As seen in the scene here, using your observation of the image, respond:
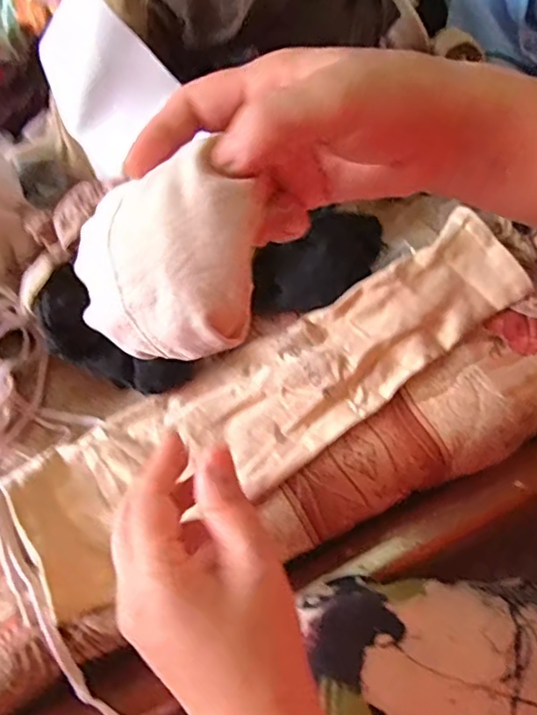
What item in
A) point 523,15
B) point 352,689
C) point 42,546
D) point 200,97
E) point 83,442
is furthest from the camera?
point 523,15

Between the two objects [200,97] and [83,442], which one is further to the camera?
[83,442]

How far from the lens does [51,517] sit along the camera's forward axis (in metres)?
0.326

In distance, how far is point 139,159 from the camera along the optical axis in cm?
25.1

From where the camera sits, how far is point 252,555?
0.784 feet

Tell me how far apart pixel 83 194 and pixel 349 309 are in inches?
7.31

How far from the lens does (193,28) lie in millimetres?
331

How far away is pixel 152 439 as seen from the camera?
13.86 inches

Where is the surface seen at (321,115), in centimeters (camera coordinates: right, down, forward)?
(2.0, -9.1, 21.6)

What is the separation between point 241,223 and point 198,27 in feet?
0.582

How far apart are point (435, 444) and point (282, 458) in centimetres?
9.4

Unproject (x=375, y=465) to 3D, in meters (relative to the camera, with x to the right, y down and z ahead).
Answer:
(0.064, 0.065, 0.343)

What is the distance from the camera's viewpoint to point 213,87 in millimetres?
247

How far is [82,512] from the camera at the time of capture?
13.20 inches

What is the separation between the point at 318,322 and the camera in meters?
0.385

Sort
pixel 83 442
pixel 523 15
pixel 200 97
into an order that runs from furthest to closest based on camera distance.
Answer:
pixel 523 15
pixel 83 442
pixel 200 97

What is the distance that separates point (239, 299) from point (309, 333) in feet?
0.524

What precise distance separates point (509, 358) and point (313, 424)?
13.6 centimetres

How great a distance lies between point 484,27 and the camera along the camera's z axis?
0.458 metres

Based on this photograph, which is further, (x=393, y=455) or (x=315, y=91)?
(x=393, y=455)

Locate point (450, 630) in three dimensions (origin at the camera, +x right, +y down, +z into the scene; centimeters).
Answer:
(10.2, 15.3, 32.1)

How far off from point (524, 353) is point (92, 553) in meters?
0.294

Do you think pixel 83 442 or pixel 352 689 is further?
pixel 83 442
